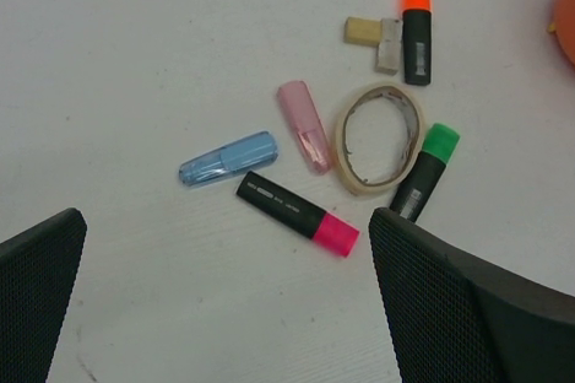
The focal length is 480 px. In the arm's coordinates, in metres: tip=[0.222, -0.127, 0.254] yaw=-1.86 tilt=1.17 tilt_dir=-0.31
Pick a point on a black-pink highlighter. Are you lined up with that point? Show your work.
Black-pink highlighter: pixel (298, 214)
Going straight down, the gripper lands at: (213, 290)
Offset right in the picture ≈ 0.067 m
Offset up in the picture ≈ 0.060 m
Picture right, in the arm's axes = (cos(yaw), sin(yaw)) = (cos(-1.86), sin(-1.86)) = (-0.285, -0.958)
Picture up, in the arm's axes = (-sin(yaw), cos(yaw)) = (0.958, -0.285)
Move = offset right · picture right + offset up · picture up = 0.067 · (-0.285, -0.958) + 0.060 · (0.958, -0.285) = (0.038, -0.081) m
New position = tip + move = (0.222, -0.127) + (0.038, -0.081) = (0.260, -0.208) m
Length of the move = √(0.038² + (-0.081)²) = 0.089 m
Lined up (within 0.02 m)? 0.089 ≥ 0.02, so no
